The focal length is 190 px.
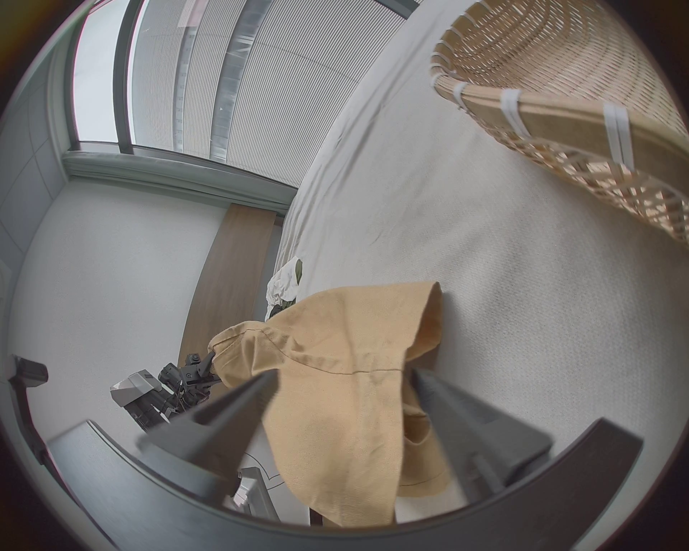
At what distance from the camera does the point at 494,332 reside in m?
0.097

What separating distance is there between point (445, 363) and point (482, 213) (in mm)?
119

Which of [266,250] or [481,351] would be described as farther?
[266,250]

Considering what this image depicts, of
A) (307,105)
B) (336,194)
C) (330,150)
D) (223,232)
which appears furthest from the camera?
(223,232)

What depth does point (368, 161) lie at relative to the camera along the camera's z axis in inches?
12.73

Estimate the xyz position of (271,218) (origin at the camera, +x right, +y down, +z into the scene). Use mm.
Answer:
(-597, -471, 1430)

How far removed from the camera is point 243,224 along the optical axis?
1.297 meters

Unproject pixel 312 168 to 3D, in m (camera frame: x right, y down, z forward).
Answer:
(-0.186, -0.630, 0.995)

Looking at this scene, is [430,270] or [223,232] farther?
[223,232]

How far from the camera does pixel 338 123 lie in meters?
0.696

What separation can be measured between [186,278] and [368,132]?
1316 millimetres

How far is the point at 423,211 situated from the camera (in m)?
0.179

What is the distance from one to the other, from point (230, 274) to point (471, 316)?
1.292 meters

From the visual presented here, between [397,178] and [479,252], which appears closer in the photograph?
[479,252]

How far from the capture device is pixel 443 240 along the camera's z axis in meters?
0.151

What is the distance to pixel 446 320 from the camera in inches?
5.27

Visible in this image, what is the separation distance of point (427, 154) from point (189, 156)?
1733 millimetres

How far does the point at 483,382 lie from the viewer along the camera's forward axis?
0.309 feet

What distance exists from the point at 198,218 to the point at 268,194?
609 mm

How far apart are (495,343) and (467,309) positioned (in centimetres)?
3.2

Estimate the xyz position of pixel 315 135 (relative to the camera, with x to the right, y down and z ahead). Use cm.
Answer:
(-18.6, -90.7, 102.1)

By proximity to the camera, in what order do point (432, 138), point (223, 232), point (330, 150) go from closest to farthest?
1. point (432, 138)
2. point (330, 150)
3. point (223, 232)

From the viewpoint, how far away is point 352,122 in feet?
1.633
